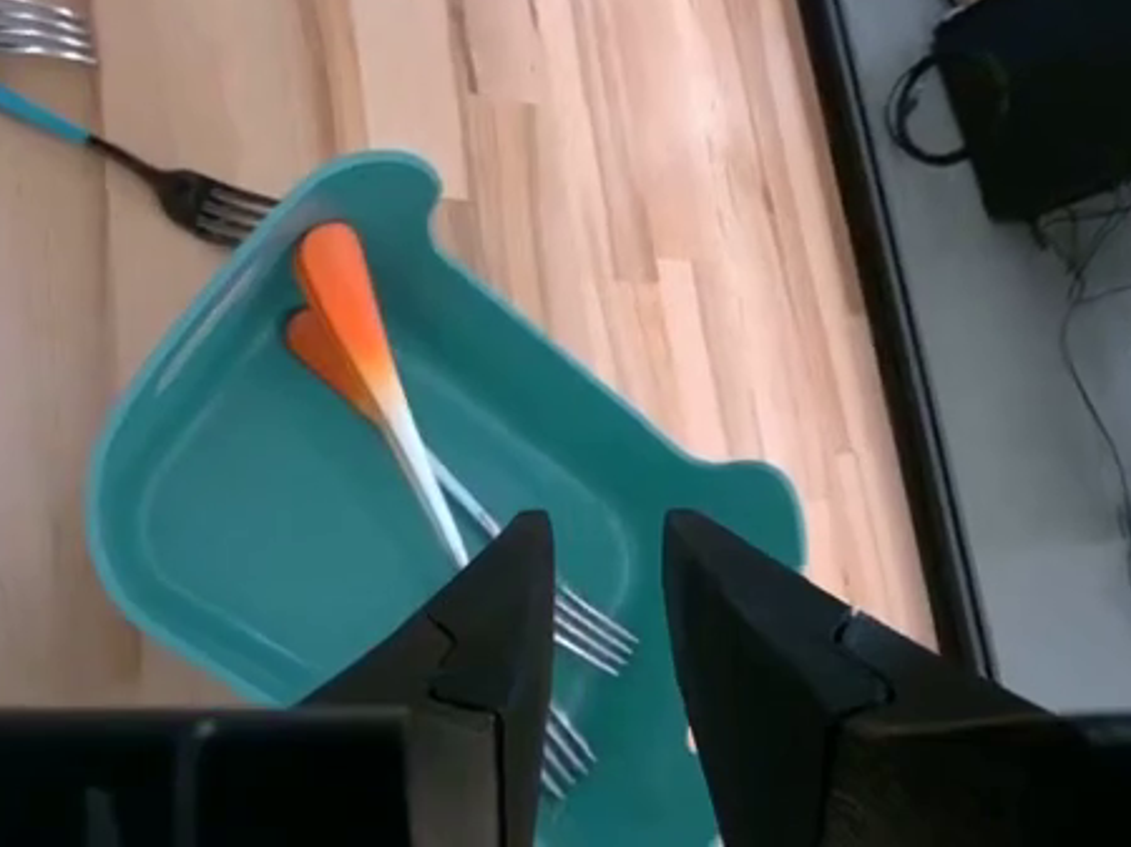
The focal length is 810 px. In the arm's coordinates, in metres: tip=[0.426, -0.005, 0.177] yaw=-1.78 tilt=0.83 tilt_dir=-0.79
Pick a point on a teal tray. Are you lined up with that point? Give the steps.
Teal tray: pixel (265, 554)
Going straight down, the gripper lands at: (284, 604)
Error right in the image ≈ -0.008 m
Error up in the image ≈ 0.015 m
Image right, in the arm's axes = (cos(yaw), sin(yaw)) = (cos(-1.78), sin(-1.78)) = (-0.208, -0.978)
Image up, in the arm's axes = (-sin(yaw), cos(yaw)) = (0.978, -0.208)
Move = error right × image right + error up × image up = -0.008 × (-0.208, -0.978) + 0.015 × (0.978, -0.208) = (0.016, 0.005) m
Goal = tip + move = (0.426, -0.005) + (0.016, 0.005) = (0.442, 0.000) m
Distance to move = √(0.016² + 0.005²) = 0.017 m
Lined up (within 0.02 m)? 0.017 < 0.02, so yes
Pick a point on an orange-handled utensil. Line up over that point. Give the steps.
Orange-handled utensil: pixel (333, 267)
Going straight down, the gripper lands at: (284, 604)
Error right in the image ≈ -0.007 m (measured parallel to the ground, though from here the point appears right of the landing spot)
Error up in the image ≈ 0.095 m
Image right, in the arm's axes = (cos(yaw), sin(yaw)) = (cos(-1.78), sin(-1.78)) = (-0.208, -0.978)
Image up, in the arm's axes = (-sin(yaw), cos(yaw)) = (0.978, -0.208)
Move = error right × image right + error up × image up = -0.007 × (-0.208, -0.978) + 0.095 × (0.978, -0.208) = (0.094, -0.013) m
Goal = tip + move = (0.426, -0.005) + (0.094, -0.013) = (0.520, -0.018) m
Distance to move = √(0.094² + (-0.013)²) = 0.095 m
Lined up before moving (within 0.02 m)? 0.095 ≥ 0.02, so no
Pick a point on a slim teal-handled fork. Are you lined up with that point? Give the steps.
Slim teal-handled fork: pixel (209, 207)
Going straight down, the gripper lands at: (284, 604)
Error right in the image ≈ -0.038 m
Error up in the image ≈ 0.128 m
Image right, in the arm's axes = (cos(yaw), sin(yaw)) = (cos(-1.78), sin(-1.78)) = (-0.208, -0.978)
Image up, in the arm's axes = (-sin(yaw), cos(yaw)) = (0.978, -0.208)
Move = error right × image right + error up × image up = -0.038 × (-0.208, -0.978) + 0.128 × (0.978, -0.208) = (0.133, 0.011) m
Goal = tip + move = (0.426, -0.005) + (0.133, 0.011) = (0.559, 0.006) m
Distance to move = √(0.133² + 0.011²) = 0.133 m
Lined up (within 0.02 m)? 0.133 ≥ 0.02, so no
